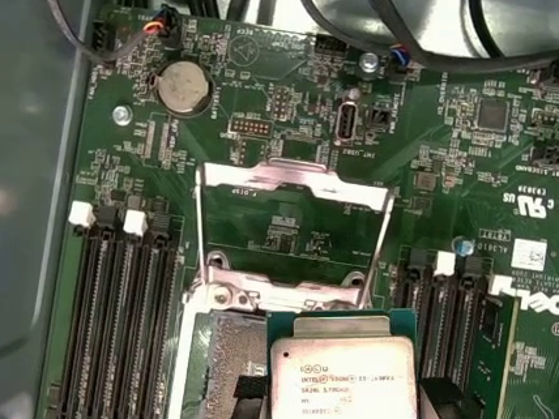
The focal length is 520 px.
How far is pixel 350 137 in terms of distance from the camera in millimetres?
192

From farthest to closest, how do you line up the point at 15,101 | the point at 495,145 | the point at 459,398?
the point at 495,145 > the point at 15,101 > the point at 459,398

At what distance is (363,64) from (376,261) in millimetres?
78

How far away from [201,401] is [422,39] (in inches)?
6.83

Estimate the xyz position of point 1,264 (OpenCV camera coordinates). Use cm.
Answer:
(-9.3, 1.8, 17.9)

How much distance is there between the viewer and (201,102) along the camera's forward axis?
20.3 cm

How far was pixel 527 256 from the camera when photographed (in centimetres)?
19.9

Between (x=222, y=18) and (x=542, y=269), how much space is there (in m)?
0.17

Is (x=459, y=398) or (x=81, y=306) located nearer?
(x=459, y=398)

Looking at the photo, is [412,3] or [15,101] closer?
[15,101]

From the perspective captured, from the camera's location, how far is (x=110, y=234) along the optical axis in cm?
19.7

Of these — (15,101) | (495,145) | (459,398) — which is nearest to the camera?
(459,398)

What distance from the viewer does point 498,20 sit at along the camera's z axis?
21.1 centimetres

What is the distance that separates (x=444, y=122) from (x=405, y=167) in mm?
24

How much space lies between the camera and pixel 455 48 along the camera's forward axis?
0.21 m

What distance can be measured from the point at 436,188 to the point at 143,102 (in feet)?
0.40

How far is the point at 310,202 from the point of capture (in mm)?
205

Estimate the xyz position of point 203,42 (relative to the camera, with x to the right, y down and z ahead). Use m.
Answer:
(-0.030, -0.067, 0.207)

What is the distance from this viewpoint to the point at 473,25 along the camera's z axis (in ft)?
0.67

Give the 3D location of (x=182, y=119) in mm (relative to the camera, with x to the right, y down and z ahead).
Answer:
(-39, -36, 208)

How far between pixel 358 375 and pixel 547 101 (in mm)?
134

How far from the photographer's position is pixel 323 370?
0.485 feet

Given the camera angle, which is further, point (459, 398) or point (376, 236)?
point (376, 236)
